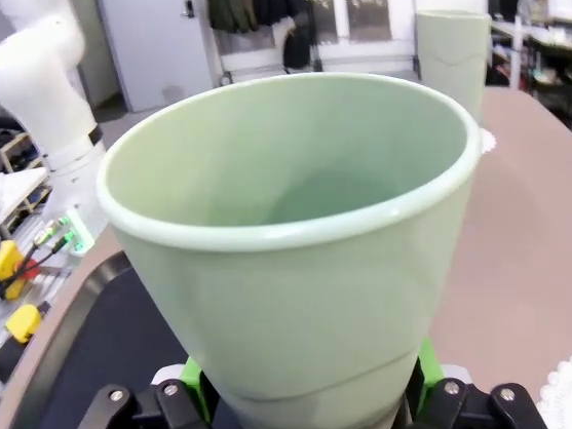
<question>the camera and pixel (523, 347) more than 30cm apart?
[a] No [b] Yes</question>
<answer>a</answer>
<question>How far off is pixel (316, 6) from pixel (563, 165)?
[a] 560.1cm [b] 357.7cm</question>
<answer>b</answer>
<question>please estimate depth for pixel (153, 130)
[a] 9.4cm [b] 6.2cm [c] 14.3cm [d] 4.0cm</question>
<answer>a</answer>
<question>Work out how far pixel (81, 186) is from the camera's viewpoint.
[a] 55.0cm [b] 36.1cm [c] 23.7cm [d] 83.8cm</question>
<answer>a</answer>
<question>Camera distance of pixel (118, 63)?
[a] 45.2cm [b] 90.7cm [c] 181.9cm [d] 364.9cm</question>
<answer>d</answer>
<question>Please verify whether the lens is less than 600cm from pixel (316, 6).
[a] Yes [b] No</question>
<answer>a</answer>
